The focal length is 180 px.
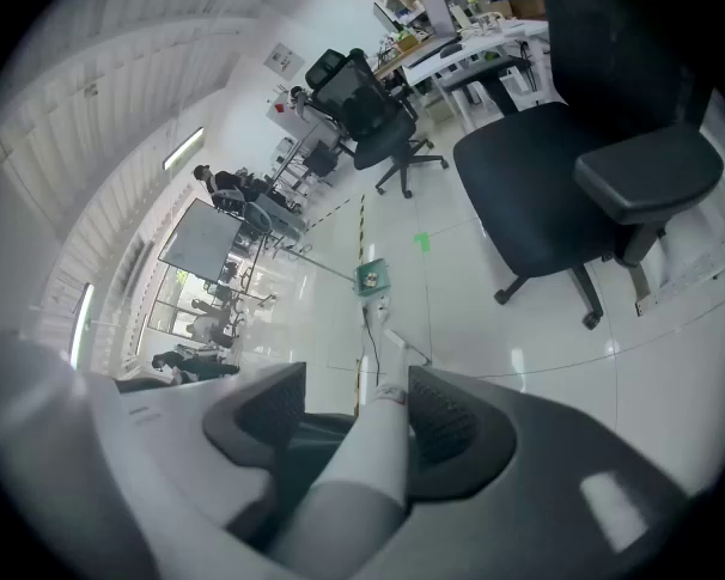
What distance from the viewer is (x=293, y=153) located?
2.137 metres

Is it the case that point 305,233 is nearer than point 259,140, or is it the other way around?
point 305,233

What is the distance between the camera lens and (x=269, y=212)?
2.237 metres

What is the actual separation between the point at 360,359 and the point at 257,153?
4824mm

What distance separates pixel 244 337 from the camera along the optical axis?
3.170m

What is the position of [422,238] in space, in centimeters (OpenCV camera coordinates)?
(39.7, -33.4, 112.3)

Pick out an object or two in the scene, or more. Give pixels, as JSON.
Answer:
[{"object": "white broom handle", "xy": [372, 462]}]

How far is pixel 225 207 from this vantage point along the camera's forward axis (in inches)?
76.11

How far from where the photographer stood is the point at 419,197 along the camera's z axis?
1252 mm

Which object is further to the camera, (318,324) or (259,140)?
(259,140)

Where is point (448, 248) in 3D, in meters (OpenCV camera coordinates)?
(0.500, -0.240, 0.981)

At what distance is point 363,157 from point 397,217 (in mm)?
520

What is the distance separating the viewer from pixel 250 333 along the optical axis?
9.731ft

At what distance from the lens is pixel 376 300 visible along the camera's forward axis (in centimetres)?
122.7

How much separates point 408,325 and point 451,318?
246mm

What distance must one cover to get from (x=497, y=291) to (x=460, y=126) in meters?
1.554

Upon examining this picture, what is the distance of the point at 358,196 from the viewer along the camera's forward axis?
1.874 m

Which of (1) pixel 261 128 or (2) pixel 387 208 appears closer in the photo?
(2) pixel 387 208
